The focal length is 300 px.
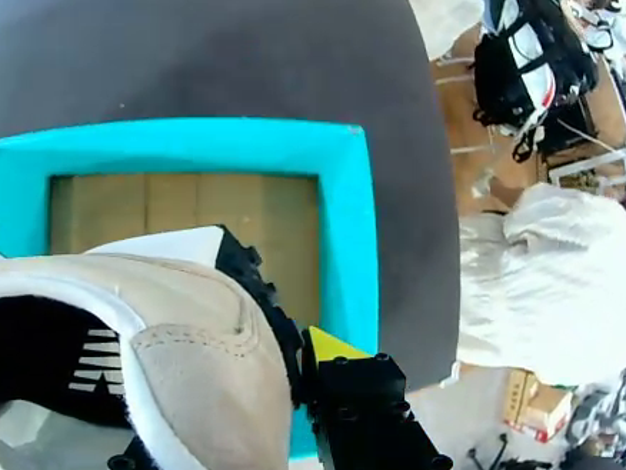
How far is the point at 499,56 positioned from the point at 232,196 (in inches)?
43.92

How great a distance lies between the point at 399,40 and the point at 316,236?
0.381 metres

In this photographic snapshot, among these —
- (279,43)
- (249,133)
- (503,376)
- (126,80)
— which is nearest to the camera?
(249,133)

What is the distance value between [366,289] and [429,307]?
227 millimetres

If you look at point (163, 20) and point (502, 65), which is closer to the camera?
point (163, 20)

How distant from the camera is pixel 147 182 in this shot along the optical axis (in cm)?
32.0

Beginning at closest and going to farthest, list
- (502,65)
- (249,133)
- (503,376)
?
(249,133) → (502,65) → (503,376)

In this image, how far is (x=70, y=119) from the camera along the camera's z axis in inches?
11.60

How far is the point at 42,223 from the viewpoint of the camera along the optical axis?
0.265 m

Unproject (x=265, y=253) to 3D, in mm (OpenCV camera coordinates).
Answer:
(-57, 22, 358)

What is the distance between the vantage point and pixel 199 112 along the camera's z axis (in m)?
0.347

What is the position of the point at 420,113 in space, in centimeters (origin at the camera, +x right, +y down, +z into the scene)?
(17.8, -19.1, 43.9)

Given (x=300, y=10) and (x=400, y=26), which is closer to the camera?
(x=300, y=10)

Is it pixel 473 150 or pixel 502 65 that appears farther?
pixel 473 150

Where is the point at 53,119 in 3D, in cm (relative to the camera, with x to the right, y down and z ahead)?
(-36.4, -15.9, 28.6)

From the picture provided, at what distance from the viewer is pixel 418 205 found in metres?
0.426

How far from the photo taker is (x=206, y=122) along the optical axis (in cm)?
21.4

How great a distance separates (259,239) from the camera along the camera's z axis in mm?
356

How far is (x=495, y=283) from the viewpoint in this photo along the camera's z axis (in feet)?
1.869

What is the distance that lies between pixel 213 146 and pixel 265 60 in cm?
20.1

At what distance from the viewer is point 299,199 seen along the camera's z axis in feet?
1.219

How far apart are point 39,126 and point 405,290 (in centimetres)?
58.7

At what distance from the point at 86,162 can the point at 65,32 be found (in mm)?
300
